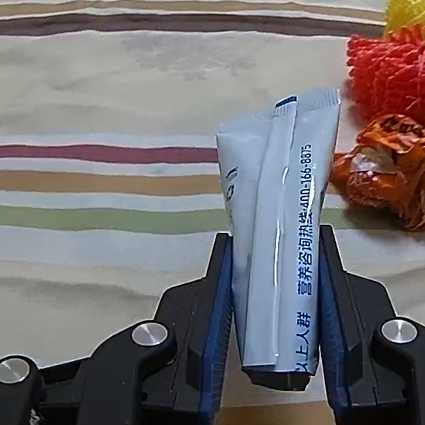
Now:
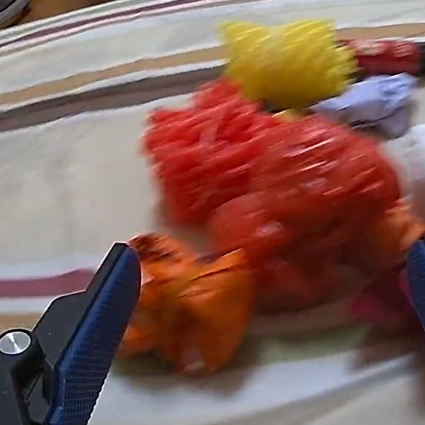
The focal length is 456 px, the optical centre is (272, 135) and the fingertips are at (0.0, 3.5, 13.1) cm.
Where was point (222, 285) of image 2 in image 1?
out of view
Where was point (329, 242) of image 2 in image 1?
out of view
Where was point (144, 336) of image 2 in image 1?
[398, 187]
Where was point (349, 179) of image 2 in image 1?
out of view
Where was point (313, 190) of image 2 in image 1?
out of view
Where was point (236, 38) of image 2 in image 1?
[411, 1]
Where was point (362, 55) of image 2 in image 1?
out of view
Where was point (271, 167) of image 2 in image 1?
out of view
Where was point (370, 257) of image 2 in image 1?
out of view
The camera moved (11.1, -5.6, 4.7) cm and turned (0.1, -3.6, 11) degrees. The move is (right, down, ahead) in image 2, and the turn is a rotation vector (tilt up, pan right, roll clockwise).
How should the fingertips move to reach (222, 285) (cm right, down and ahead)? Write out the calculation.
Same point in image 1: out of view, so can't triangulate
Depth by eye ≈ 13.8 cm
Right of the camera ≈ -1.6 cm
Down from the camera ≈ 4.7 cm
Offset = (right, down, depth) - fingertips = (-1.6, 4.7, 13.8) - (0.0, 3.5, 13.1) = (-1.6, 1.2, 0.7) cm
Would closing now pinch that exact spot? maybe
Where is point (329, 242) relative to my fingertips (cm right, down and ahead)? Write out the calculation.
Same point in image 1: out of view, so can't triangulate
Depth by eye ≈ 14.8 cm
Right of the camera = (x - centre x) · depth / focal length = (329 - 272) · 14.8 / 456 = 1.9 cm
Down from the camera = (y - centre y) · depth / focal length = (242 - 135) · 14.8 / 456 = 3.5 cm
Offset = (right, down, depth) - fingertips = (1.9, 3.5, 14.8) - (0.0, 3.5, 13.1) = (1.9, 0.0, 1.7) cm
Would closing now pinch that exact spot? no
